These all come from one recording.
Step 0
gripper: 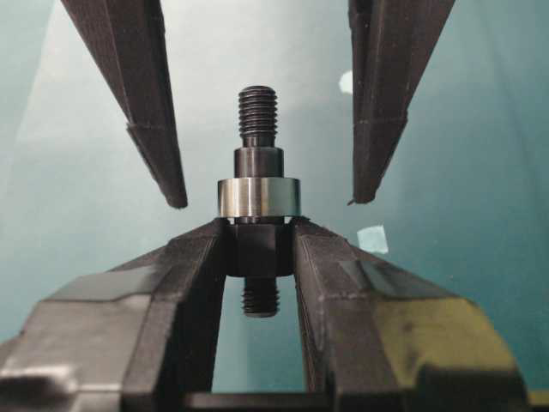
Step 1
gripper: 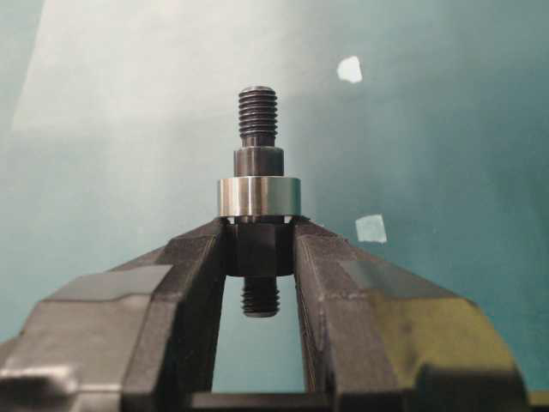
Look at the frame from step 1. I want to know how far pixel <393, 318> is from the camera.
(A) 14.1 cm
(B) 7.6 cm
(B) 7.6 cm
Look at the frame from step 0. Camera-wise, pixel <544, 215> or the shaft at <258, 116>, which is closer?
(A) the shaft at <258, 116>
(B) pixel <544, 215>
(A) the shaft at <258, 116>
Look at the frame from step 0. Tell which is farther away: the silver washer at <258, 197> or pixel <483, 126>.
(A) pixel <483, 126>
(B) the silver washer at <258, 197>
(A) pixel <483, 126>
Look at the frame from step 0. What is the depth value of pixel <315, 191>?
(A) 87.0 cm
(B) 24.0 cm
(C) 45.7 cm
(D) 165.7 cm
(B) 24.0 cm
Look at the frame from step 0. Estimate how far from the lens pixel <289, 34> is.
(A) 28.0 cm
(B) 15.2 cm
(A) 28.0 cm
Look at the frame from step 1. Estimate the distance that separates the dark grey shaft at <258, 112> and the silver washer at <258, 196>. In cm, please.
2.3 cm
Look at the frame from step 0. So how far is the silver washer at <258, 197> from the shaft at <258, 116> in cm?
2.4 cm
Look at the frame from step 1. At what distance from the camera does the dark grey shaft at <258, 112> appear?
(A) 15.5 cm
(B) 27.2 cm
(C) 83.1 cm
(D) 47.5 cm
(A) 15.5 cm
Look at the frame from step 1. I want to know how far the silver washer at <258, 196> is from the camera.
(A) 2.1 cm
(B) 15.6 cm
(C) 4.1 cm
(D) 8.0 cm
(B) 15.6 cm
